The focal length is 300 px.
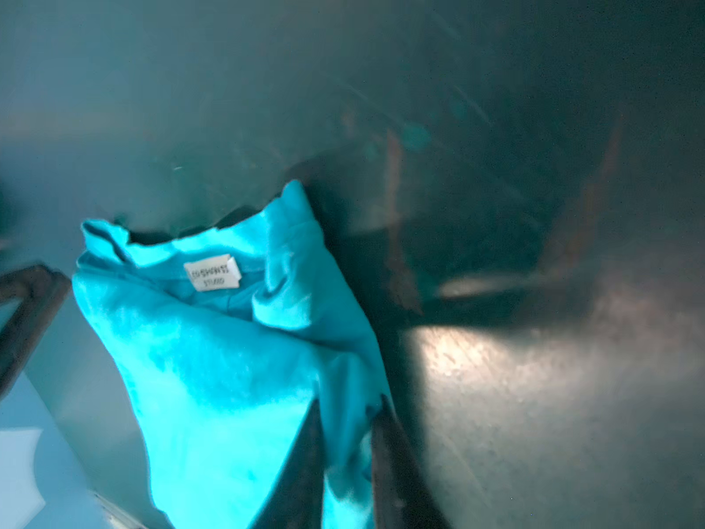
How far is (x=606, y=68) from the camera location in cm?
6.4

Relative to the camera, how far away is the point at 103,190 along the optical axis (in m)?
0.174

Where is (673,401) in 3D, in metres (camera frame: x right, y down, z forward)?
(0.083, 0.033, 0.082)

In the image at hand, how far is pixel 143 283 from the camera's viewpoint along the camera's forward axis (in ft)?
0.564

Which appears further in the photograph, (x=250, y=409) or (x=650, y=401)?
(x=250, y=409)

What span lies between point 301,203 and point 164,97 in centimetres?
8.2

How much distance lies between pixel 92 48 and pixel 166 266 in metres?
0.105

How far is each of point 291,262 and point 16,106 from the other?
9.79 inches

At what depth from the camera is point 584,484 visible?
0.103 m

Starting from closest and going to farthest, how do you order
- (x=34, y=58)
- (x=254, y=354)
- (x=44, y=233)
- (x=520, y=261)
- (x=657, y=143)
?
(x=657, y=143) < (x=520, y=261) < (x=254, y=354) < (x=34, y=58) < (x=44, y=233)

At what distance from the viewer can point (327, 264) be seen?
0.357 feet

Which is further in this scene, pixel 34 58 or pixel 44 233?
pixel 44 233

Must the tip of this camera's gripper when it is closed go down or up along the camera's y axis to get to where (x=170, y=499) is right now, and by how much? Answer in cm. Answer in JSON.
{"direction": "down", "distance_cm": 10.1}

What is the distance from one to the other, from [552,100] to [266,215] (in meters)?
0.094

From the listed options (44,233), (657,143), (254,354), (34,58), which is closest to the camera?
(657,143)

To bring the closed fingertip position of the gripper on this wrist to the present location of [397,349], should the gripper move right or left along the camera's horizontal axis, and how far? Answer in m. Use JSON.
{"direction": "right", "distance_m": 0.022}

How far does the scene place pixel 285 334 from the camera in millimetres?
110

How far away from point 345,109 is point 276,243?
0.049 metres

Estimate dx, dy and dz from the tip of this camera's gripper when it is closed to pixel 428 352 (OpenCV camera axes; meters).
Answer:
(0.033, -0.016, 0.014)

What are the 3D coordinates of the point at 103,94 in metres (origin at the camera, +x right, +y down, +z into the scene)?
(-0.127, -0.081, 0.142)

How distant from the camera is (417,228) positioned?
0.095 metres

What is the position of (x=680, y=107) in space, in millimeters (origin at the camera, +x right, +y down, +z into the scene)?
(67, -30, 62)

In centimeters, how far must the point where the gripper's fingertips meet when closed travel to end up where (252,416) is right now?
4.2

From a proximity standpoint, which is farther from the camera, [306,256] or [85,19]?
[85,19]

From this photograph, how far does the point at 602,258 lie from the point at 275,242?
0.320 feet

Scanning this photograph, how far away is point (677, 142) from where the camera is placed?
0.064 m

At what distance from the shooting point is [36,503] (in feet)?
1.813
